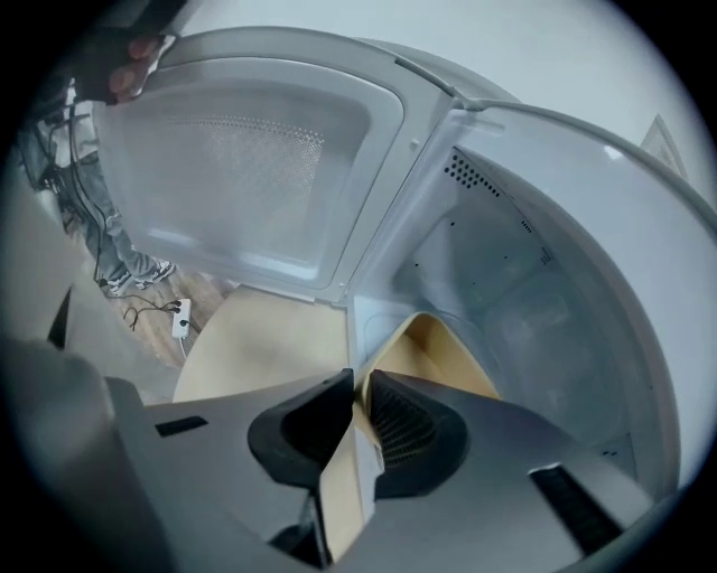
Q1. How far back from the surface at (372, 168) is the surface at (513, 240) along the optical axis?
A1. Estimated 58 mm.

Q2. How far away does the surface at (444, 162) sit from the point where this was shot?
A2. It's about 94 mm away.

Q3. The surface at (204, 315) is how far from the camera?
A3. I'd estimate 751 mm.

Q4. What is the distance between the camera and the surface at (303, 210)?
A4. 136 mm or so.

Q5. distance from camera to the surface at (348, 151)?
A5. Maybe 100 mm.

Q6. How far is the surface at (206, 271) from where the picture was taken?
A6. About 172 mm.

